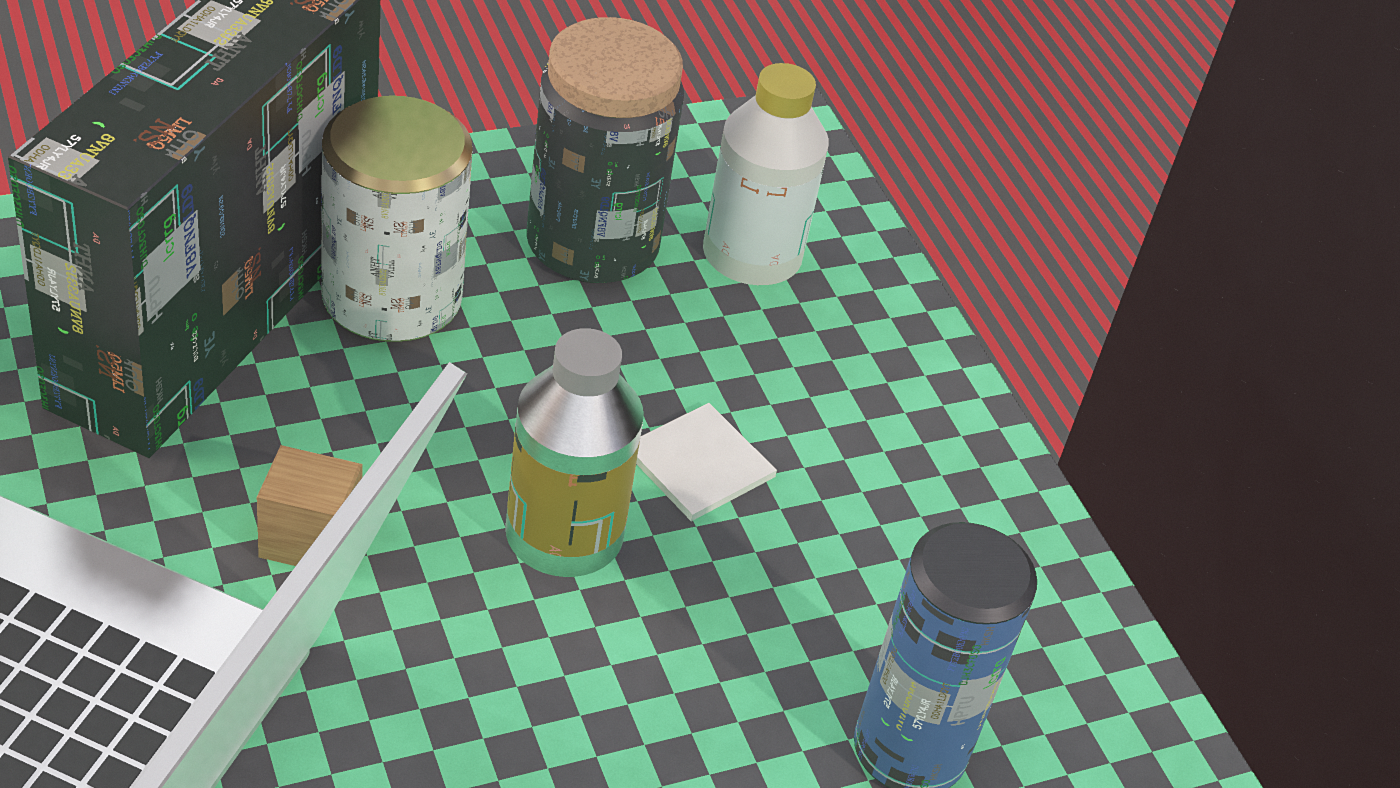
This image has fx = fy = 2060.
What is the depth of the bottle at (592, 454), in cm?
94.7
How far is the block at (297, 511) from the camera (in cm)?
97.7
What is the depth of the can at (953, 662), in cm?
87.1
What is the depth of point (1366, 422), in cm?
132.8
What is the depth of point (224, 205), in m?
0.97
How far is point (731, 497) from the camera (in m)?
1.03
